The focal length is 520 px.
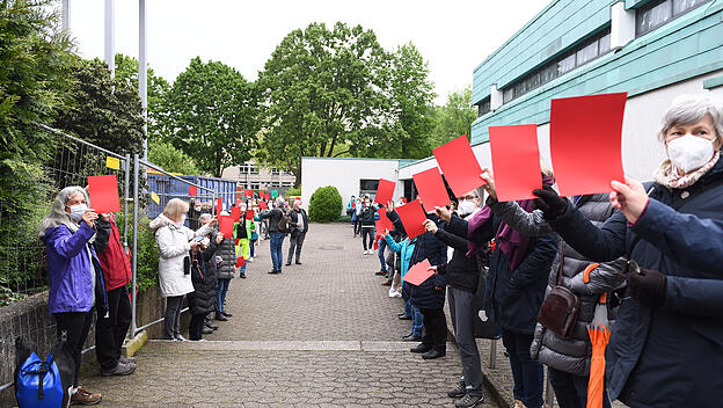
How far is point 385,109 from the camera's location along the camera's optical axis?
49.9 metres

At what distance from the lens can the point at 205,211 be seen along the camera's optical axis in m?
10.3

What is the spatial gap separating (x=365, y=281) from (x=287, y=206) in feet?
12.4

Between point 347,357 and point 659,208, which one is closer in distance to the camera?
point 659,208

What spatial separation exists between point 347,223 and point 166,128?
22.5 m

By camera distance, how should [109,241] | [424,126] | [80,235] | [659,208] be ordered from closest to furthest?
[659,208], [80,235], [109,241], [424,126]

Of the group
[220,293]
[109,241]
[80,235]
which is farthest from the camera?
[220,293]

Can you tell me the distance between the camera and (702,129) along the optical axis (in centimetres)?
191

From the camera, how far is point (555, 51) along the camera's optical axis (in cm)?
1958

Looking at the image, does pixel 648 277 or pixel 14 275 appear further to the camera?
pixel 14 275

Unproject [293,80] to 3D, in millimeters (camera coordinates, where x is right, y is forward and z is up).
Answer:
(-6299, 48562, 11468)

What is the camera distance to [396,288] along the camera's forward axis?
11406 mm

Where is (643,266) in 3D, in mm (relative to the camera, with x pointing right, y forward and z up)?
(1110, 2057, -244)

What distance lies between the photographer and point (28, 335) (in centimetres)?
438

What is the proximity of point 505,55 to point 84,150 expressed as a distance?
2348cm

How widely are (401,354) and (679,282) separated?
4.83 metres

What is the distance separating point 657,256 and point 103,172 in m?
5.86

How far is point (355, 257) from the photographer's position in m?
18.9

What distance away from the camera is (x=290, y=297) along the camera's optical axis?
1122 centimetres

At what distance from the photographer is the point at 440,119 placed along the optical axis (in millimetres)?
72062

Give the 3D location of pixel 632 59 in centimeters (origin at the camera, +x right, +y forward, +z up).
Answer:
(493, 953, 263)

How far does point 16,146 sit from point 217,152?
48.6 metres

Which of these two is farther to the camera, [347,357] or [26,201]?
[347,357]
